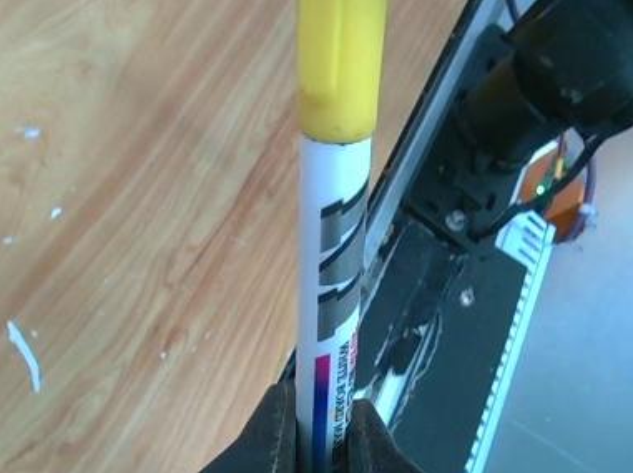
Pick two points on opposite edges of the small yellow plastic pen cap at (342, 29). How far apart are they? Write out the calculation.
Real span ~ 1.1 cm
Edges: (298, 29), (384, 29)
Span in the image = 384 - 298 = 86 px
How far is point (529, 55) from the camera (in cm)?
35.7
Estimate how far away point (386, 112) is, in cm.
43.2
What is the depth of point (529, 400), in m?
0.420
